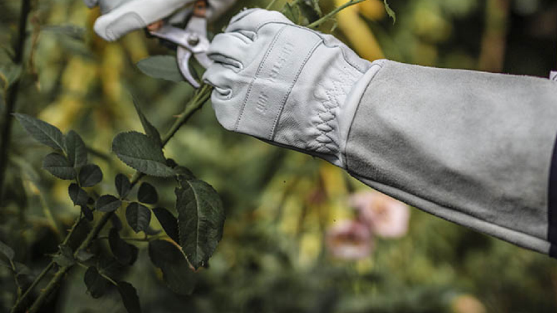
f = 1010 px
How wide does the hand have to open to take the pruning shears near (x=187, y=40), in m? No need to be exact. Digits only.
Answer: 0.06
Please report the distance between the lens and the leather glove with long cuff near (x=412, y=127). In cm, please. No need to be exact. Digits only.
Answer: 77
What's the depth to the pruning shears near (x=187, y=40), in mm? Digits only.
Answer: 946
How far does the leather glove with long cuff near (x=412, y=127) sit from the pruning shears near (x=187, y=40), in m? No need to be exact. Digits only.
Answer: 0.27
